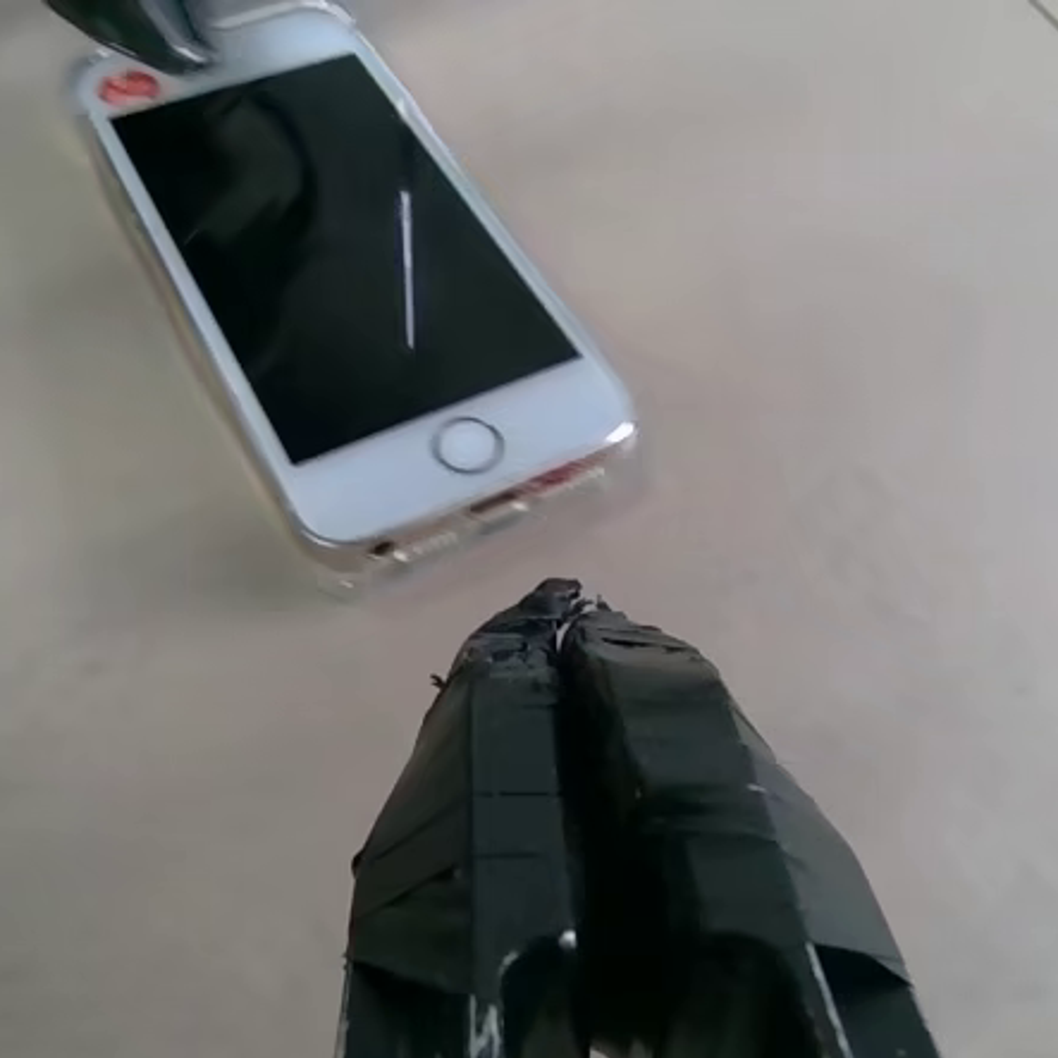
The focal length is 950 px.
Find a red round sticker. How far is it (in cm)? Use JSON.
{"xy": [132, 84], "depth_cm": 17.5}
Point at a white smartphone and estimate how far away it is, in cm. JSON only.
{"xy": [409, 388], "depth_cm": 15.1}
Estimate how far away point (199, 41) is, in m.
0.168
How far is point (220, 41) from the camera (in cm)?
18.1
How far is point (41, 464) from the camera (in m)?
0.151
